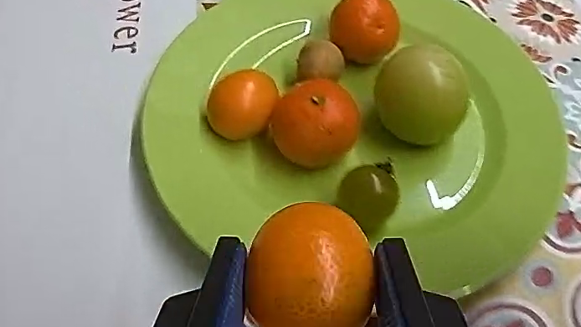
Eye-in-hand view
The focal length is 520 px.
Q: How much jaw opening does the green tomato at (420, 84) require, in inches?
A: 1.8 inches
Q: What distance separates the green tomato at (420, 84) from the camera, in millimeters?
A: 235 millimeters
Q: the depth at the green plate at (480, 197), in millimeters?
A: 234 millimeters
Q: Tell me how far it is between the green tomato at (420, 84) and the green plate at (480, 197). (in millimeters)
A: 61 millimeters
